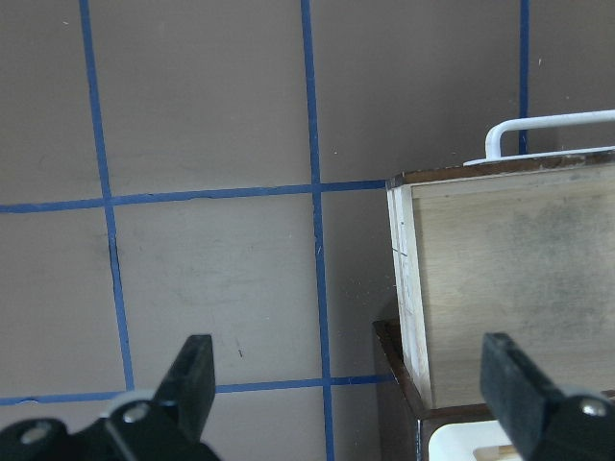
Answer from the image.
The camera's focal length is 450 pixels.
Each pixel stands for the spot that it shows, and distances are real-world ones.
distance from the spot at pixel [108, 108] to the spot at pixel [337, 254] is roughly 30.6 cm
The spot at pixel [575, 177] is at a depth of 37.1 cm.
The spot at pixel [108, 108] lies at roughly 49.9 cm from the camera.
